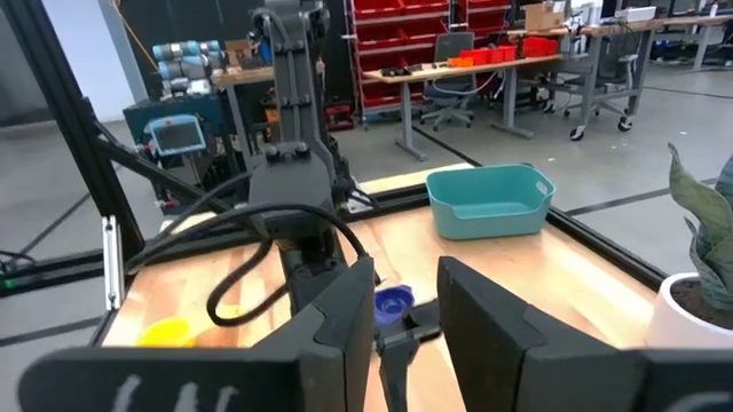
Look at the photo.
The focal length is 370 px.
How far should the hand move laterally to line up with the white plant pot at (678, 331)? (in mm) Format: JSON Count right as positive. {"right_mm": 290}
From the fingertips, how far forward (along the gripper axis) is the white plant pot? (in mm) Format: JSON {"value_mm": 196}
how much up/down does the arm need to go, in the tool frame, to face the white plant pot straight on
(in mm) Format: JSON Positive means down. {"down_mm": 183}
